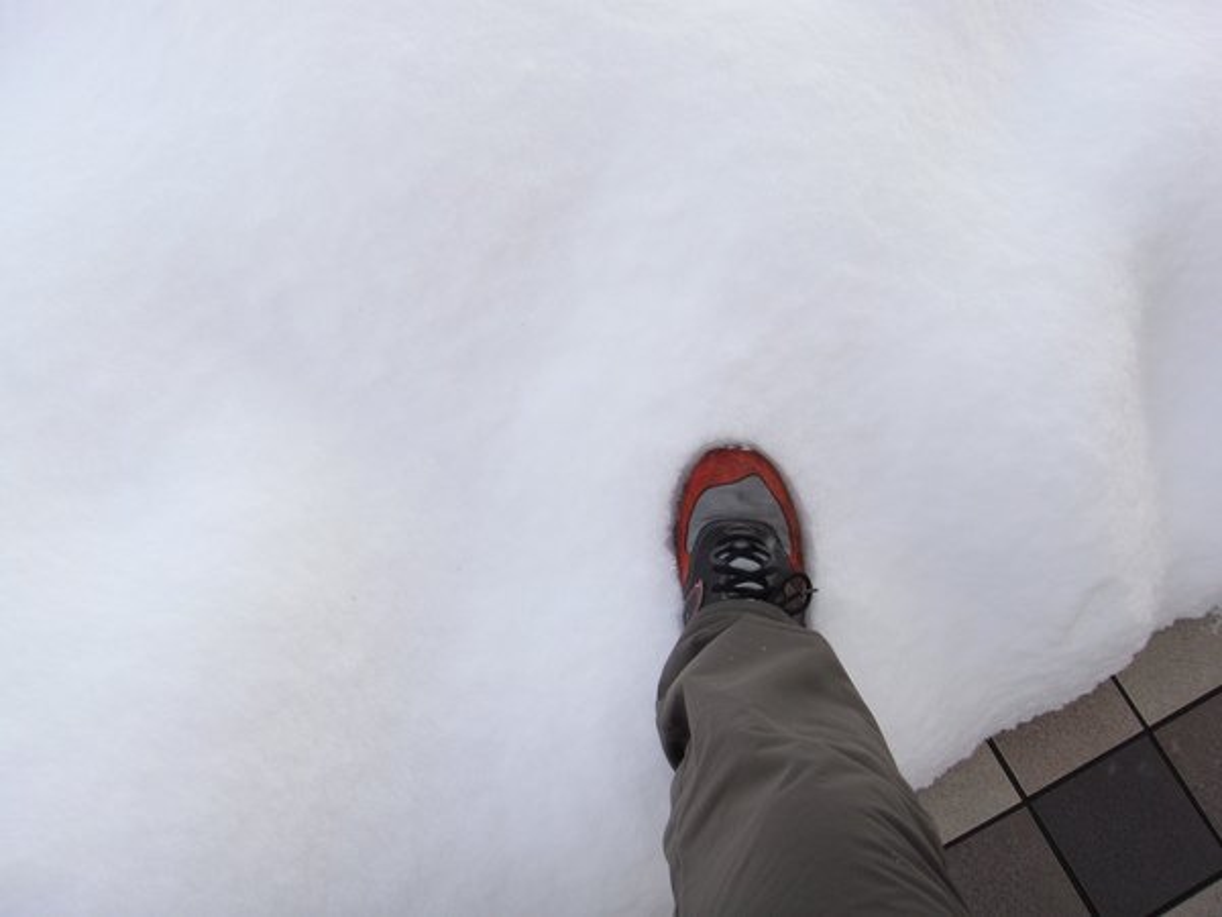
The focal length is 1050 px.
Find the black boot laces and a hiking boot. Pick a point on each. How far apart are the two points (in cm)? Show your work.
Black boot laces: pixel (756, 573), depth ≈ 87.4 cm
Hiking boot: pixel (740, 534), depth ≈ 88.2 cm
Difference in the image plane ≈ 3.4 cm
Depth difference = 88.2 - 87.4 = 0.8 cm
Straight-line distance = √(difference in the image plane² + depth difference²) = √(3.4² + 0.8²) = 3.5 cm
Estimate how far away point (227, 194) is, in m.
0.858
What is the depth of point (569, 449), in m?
0.864
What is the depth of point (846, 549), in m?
0.879
